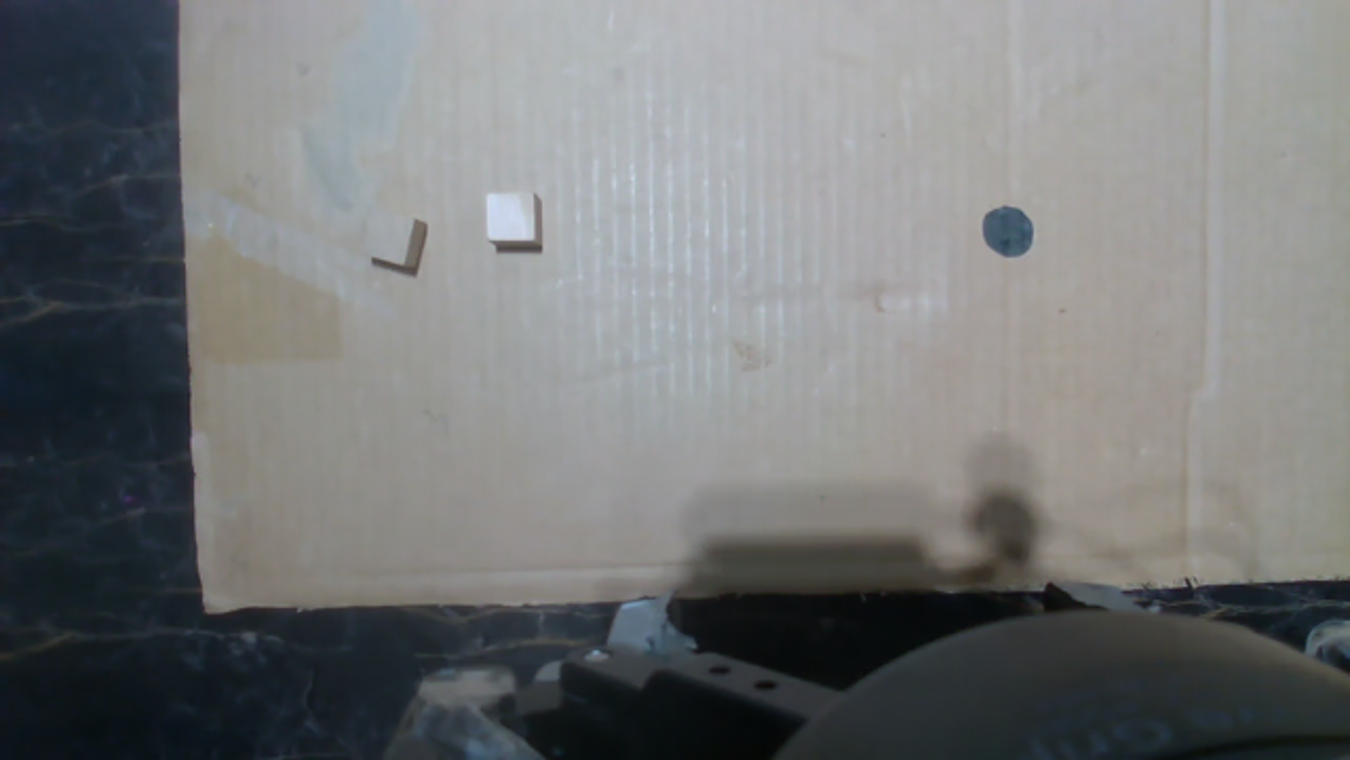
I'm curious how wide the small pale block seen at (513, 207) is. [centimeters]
About 2.1 cm.
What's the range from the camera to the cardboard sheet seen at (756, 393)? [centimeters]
It's roughly 41.4 cm from the lens.
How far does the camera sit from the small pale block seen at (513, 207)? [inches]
Its depth is about 15.5 in.
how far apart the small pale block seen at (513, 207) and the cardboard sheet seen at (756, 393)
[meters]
About 0.129 m.
